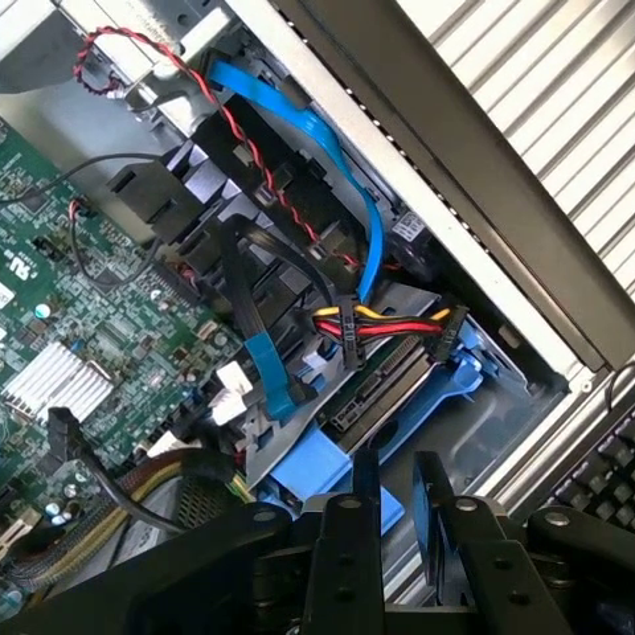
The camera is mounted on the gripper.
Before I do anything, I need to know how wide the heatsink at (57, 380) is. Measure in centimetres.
I'd say 4.7 centimetres.

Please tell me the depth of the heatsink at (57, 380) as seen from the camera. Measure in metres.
0.306 metres or so.

